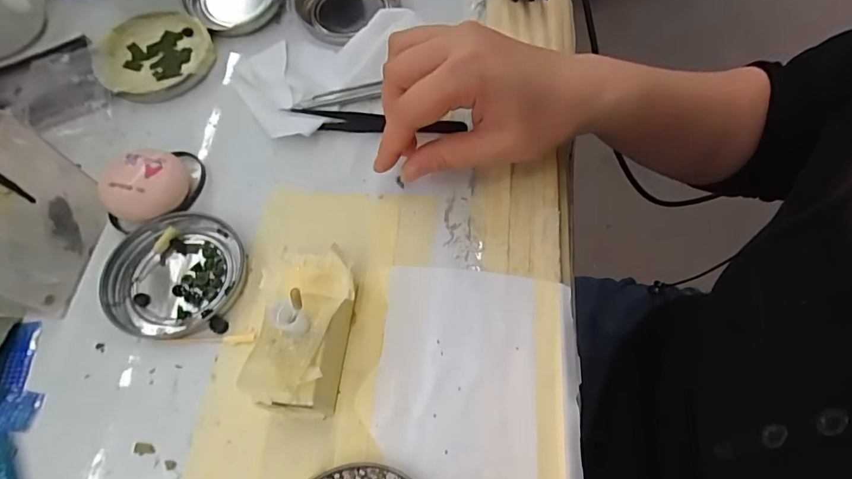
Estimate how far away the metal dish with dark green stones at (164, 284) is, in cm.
26.1
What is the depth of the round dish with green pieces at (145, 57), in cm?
32.2
